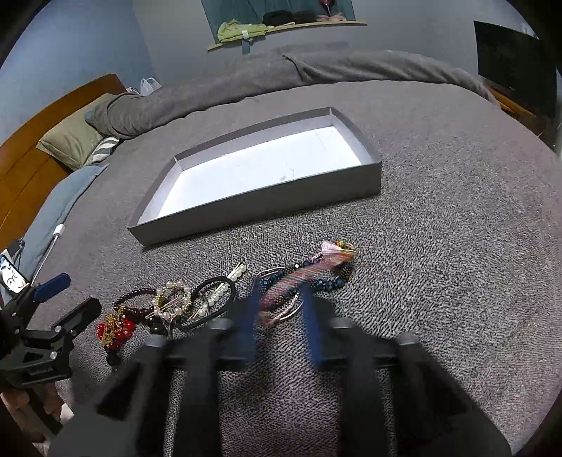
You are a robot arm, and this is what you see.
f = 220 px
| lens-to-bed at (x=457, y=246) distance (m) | 0.129 |
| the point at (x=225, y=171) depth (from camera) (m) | 0.311 |
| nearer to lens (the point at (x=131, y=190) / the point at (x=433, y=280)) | point at (x=433, y=280) |
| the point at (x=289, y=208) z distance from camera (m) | 0.205 |
